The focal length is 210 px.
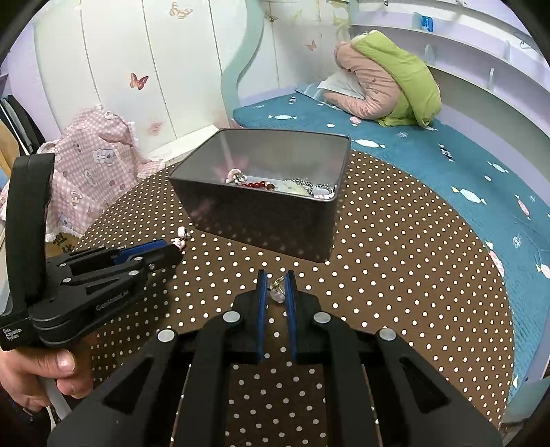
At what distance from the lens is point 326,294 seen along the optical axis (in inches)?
6.01

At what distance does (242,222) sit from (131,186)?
99.6cm

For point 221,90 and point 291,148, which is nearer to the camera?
point 291,148

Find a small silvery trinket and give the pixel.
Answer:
[276, 290]

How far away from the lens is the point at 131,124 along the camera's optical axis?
2.670 feet

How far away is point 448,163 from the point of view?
68.4 centimetres

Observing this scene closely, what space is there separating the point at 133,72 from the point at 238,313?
1438mm

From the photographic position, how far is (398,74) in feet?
2.411

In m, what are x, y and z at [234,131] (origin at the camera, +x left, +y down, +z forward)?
(0.044, -0.101, 0.213)

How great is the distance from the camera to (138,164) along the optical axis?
0.998 m

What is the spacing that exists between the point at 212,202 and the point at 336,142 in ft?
0.403

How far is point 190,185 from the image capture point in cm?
15.9

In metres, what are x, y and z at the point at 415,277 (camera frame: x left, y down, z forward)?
(-0.118, 0.045, 0.146)

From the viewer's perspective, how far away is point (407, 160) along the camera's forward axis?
0.715 m

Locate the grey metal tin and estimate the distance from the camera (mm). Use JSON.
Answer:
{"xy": [261, 220], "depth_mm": 158}

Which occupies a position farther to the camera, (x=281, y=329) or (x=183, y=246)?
(x=183, y=246)

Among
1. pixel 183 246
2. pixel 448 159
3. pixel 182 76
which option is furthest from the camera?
pixel 182 76

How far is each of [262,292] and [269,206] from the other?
0.215 feet

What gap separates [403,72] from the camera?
0.724 m
